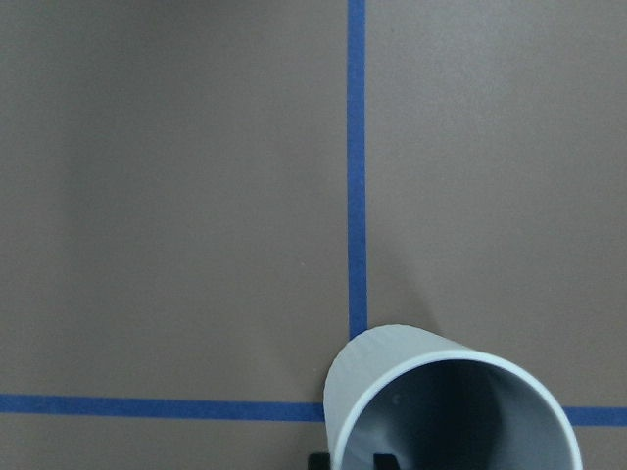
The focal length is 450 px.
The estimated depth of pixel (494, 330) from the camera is two hundred forty-four millimetres.
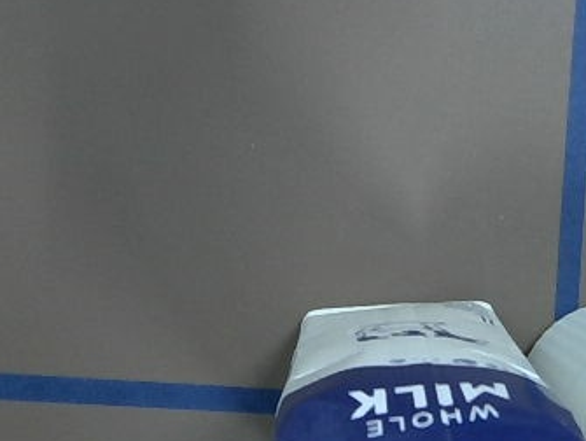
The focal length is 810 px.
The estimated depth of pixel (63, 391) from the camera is three hundred eighteen millimetres.
